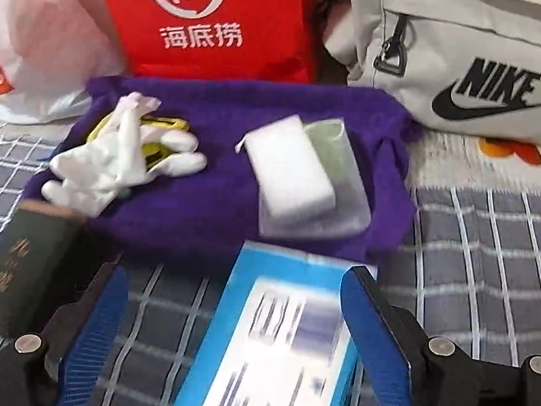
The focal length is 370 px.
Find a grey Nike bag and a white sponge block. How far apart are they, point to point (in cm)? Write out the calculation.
Grey Nike bag: pixel (499, 52), depth ≈ 27.1 cm
White sponge block: pixel (294, 183), depth ≈ 27.3 cm
Difference in the image plane ≈ 23.8 cm
Depth difference = 27.3 - 27.1 = 0.2 cm
Straight-line distance = √(difference in the image plane² + depth difference²) = √(23.8² + 0.2²) = 23.8 cm
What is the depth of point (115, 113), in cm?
38.9
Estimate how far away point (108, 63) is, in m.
0.45
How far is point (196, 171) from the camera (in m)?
0.36
